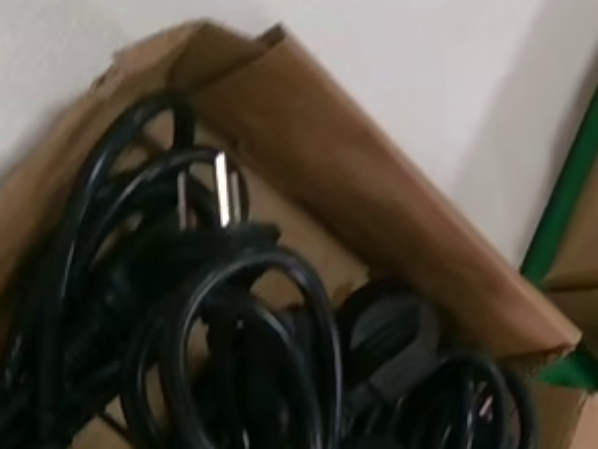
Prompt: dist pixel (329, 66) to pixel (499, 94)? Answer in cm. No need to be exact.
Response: 10

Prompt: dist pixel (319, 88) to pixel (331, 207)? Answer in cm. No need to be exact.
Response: 6

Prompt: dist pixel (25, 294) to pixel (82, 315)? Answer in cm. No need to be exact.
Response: 2

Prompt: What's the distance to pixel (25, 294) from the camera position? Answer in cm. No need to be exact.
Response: 24

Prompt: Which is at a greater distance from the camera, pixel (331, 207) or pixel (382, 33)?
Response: pixel (382, 33)

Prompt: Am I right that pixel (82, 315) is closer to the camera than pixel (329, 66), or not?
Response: Yes.

